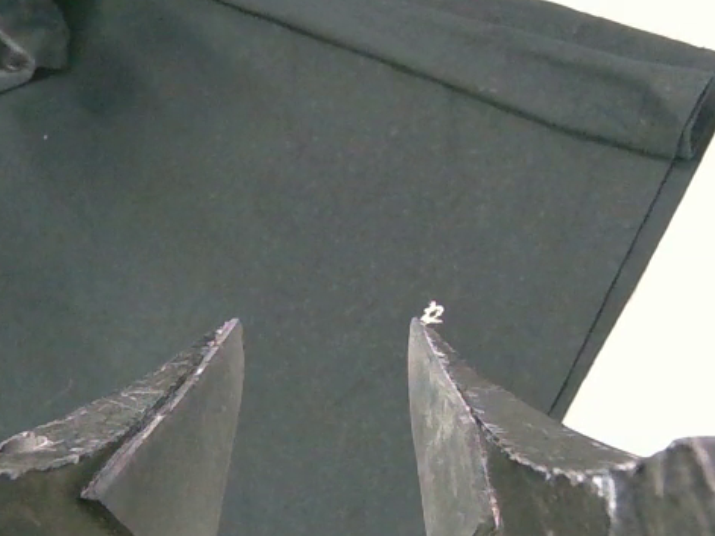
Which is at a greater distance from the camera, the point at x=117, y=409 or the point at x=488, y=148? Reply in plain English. Measured from the camera, the farther of the point at x=117, y=409 and the point at x=488, y=148 is the point at x=488, y=148.
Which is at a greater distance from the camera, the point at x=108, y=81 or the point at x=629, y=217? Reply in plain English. Measured from the camera, the farther of the point at x=108, y=81 and the point at x=629, y=217 is the point at x=108, y=81.
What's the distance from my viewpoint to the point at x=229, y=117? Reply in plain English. From the viewpoint of this photo, the point at x=229, y=117 is 38.6 centimeters away.
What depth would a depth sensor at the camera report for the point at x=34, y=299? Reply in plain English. The point at x=34, y=299 appears at a camera distance of 41.1 centimeters.
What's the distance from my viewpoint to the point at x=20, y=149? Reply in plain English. The camera depth at the point at x=20, y=149 is 43.7 centimeters.
